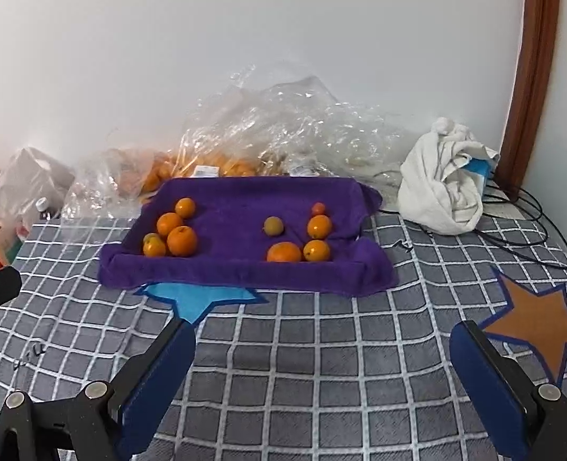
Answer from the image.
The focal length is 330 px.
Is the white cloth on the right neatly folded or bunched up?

The white cloth is bunched up in a heap.

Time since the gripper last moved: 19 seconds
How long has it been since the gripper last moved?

19 seconds

Compare the depth of the spot at (273, 225) and the purple towel at (237, 274). Which is farther?

the spot at (273, 225)

What's the depth of the white cloth at (444, 184) in this frame? Use mm.

roughly 419 mm

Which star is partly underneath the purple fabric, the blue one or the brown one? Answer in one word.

Blue

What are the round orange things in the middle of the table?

They look like orange citrus fruits, such as oranges or mandarins.

